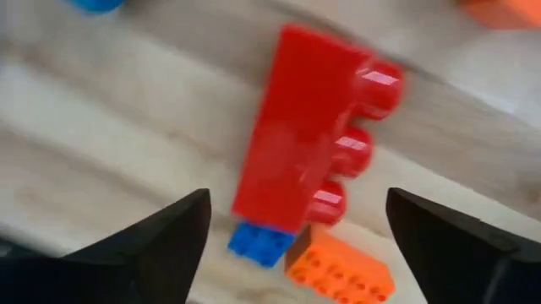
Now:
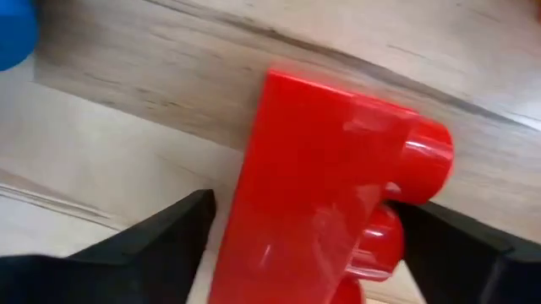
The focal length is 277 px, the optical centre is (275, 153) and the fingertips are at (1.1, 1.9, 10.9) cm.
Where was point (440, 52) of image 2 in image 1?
[391, 24]
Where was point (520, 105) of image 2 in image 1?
[445, 68]
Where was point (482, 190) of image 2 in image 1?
[422, 130]
